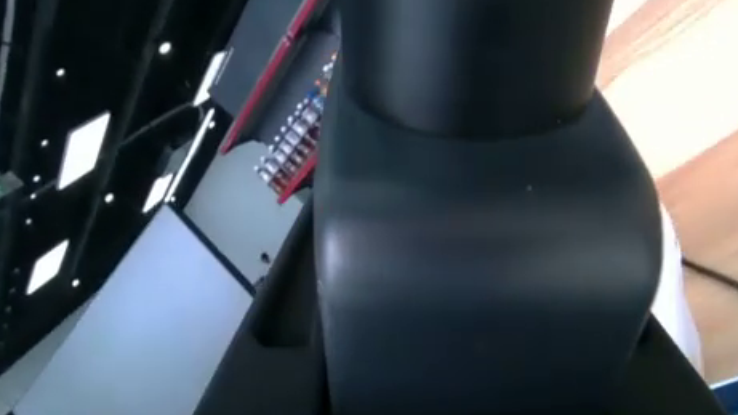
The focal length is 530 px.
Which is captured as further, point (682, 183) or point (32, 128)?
point (32, 128)

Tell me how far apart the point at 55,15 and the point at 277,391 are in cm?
311.3

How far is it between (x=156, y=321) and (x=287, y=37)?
1.37 meters

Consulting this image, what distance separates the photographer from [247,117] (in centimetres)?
210.1

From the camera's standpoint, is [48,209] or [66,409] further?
[48,209]

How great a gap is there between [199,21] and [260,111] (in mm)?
1661

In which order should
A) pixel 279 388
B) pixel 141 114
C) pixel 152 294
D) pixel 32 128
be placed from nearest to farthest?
pixel 279 388 → pixel 152 294 → pixel 32 128 → pixel 141 114

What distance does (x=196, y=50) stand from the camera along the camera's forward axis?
360.3 centimetres

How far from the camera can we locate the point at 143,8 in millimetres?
3015

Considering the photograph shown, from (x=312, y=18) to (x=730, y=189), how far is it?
5.662 feet

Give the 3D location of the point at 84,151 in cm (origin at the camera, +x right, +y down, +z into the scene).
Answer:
(-173.6, -34.2, 330.2)

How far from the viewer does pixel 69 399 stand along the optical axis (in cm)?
80.8

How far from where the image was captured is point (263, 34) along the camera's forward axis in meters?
2.02

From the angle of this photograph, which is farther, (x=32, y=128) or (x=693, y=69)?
(x=32, y=128)

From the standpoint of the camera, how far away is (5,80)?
8.759 ft

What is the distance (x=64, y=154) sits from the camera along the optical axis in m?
3.17

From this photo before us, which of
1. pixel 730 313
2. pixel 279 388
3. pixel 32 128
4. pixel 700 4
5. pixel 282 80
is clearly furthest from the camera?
pixel 32 128

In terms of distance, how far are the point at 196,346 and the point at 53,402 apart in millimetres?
270

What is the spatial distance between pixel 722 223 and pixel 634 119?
0.435ft

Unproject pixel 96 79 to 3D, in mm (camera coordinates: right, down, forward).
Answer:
(-1538, -726, 3061)

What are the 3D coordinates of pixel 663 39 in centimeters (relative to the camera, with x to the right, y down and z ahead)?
(23.9, -13.7, 41.7)

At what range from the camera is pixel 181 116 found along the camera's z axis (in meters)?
3.87

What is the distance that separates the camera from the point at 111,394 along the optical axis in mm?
795
